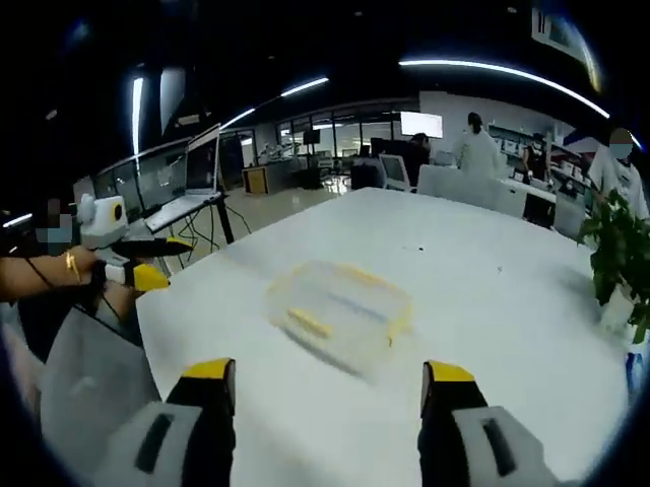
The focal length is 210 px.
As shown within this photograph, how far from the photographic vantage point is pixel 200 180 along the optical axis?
65.3cm

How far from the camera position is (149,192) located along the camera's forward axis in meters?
3.98

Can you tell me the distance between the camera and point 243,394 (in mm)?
216

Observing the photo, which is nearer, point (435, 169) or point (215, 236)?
point (435, 169)

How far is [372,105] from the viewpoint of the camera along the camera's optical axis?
430.8 centimetres

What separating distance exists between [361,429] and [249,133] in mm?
6587

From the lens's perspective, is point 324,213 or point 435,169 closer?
point 324,213

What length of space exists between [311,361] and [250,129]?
651.1 centimetres

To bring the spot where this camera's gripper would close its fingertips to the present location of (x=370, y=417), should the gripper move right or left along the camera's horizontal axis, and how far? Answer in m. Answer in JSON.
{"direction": "right", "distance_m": 0.037}

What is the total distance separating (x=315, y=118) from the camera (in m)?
4.88

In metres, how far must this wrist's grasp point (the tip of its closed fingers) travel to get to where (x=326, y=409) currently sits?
0.14

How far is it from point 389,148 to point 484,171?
3266mm

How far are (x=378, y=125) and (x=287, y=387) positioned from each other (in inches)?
227.05

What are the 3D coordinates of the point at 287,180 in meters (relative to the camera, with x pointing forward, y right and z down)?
(5.038, -0.947, -1.991)

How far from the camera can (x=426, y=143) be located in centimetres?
196.3

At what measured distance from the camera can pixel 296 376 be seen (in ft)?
0.79

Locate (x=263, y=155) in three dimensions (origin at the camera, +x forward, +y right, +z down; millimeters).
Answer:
(5034, -1651, -2761)

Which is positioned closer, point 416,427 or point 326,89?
point 416,427

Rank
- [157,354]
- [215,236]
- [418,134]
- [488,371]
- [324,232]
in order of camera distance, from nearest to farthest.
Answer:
[488,371] < [157,354] < [324,232] < [418,134] < [215,236]

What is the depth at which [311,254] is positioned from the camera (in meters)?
0.52

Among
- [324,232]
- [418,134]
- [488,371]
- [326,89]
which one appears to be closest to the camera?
[488,371]

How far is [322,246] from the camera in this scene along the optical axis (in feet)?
1.82

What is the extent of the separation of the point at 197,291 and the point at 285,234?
0.32 metres

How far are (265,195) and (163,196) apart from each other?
2907 mm

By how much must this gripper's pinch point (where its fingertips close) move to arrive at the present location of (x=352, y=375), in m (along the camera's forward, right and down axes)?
(0.109, 0.022, 0.089)

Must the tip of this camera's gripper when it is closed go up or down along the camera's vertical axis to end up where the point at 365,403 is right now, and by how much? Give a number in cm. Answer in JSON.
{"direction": "down", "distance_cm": 10.9}

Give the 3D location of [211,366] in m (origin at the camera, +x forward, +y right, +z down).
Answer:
(0.086, -0.057, 0.053)
